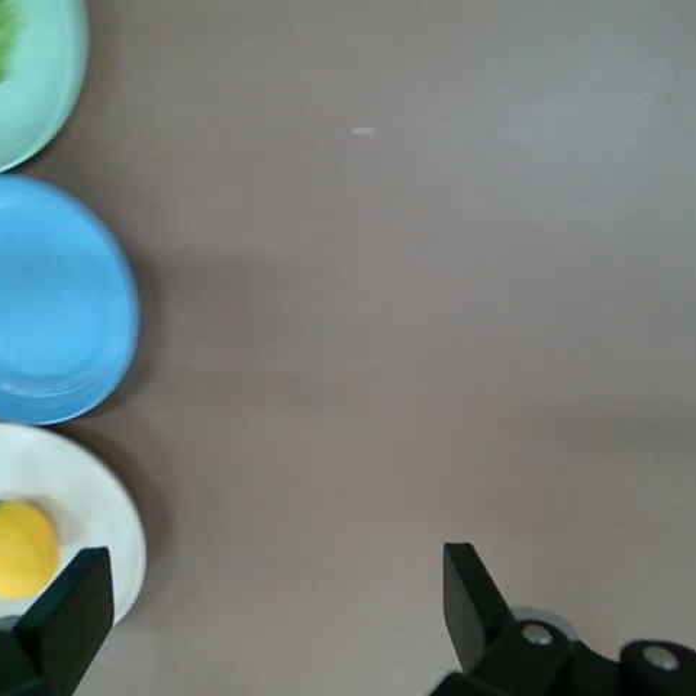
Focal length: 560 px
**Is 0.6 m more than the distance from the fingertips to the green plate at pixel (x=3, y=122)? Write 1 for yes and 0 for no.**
1

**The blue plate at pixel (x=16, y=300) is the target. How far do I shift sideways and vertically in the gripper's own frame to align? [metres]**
left: 0.232 m, up: 0.066 m

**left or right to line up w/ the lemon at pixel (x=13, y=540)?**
left

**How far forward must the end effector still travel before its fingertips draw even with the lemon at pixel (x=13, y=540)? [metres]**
0.281 m

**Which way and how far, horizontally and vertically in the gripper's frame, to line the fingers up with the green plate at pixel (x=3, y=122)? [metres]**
left: 0.223 m, up: 0.201 m

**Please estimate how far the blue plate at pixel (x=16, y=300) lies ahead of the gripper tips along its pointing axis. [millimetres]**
306 mm

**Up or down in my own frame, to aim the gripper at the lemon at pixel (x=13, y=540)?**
down

